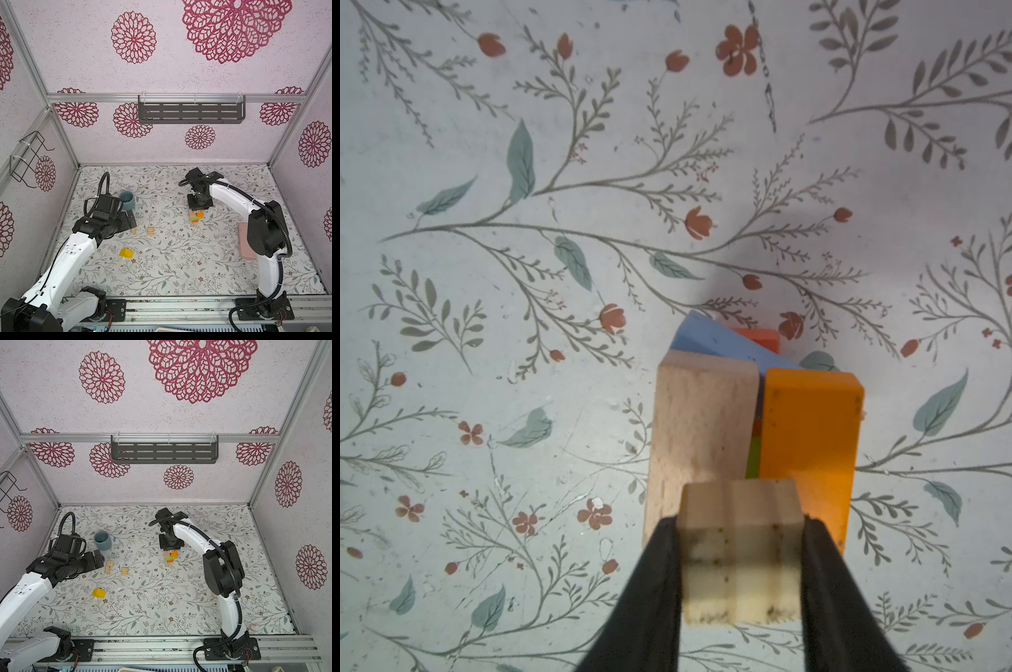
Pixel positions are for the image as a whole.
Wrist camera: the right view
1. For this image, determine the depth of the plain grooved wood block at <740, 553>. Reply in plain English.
Roughly 3.4 inches from the viewpoint.
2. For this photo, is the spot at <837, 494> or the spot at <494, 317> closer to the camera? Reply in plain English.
The spot at <837, 494> is the nearer one.
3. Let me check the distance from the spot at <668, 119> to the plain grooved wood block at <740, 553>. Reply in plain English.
They're about 5.5 inches apart.
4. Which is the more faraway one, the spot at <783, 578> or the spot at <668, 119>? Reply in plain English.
The spot at <668, 119> is deeper.
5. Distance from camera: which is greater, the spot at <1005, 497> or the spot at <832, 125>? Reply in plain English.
The spot at <1005, 497>.
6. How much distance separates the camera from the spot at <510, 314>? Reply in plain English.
It's roughly 7.1 inches from the lens.
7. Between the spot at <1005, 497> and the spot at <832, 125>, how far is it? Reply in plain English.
I'd say 7.0 inches.
